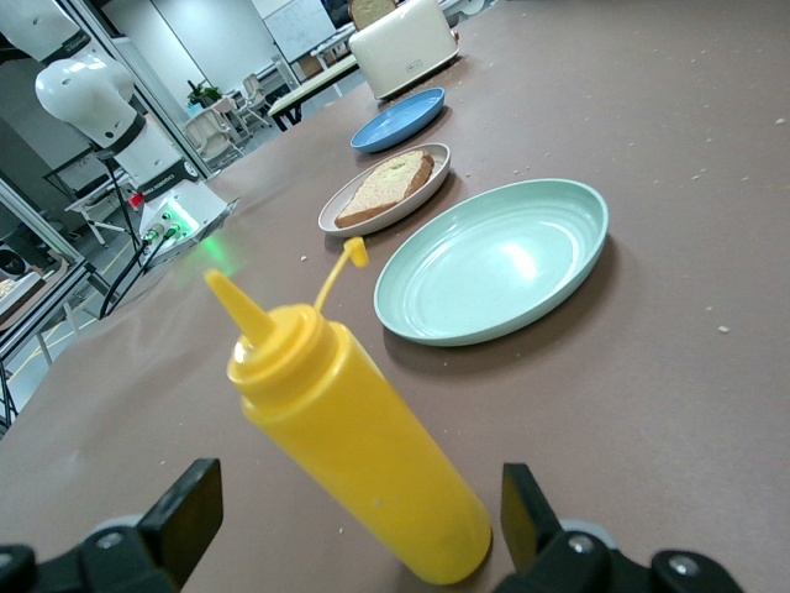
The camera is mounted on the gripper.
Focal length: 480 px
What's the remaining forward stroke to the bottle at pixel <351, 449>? roughly 0.007 m
